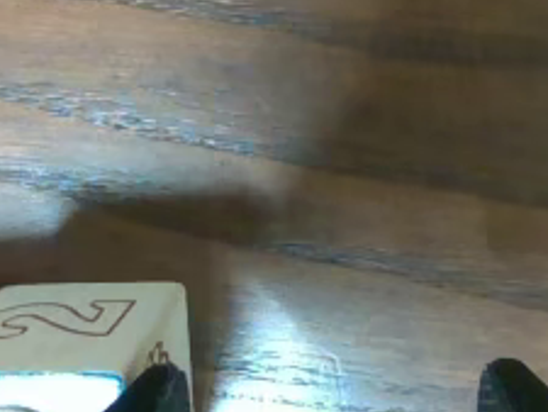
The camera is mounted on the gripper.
estimated depth of pixel (383, 325):
12.0 centimeters
estimated depth of pixel (517, 110):
10.9 centimeters
estimated depth of pixel (444, 179):
11.3 centimeters
estimated depth of pixel (519, 279):
11.5 centimeters
estimated depth of pixel (269, 344):
12.3 centimeters
estimated depth of pixel (446, 59):
10.9 centimeters
straight-line distance pixel (519, 279) to pixel (444, 179):
1.9 centimeters
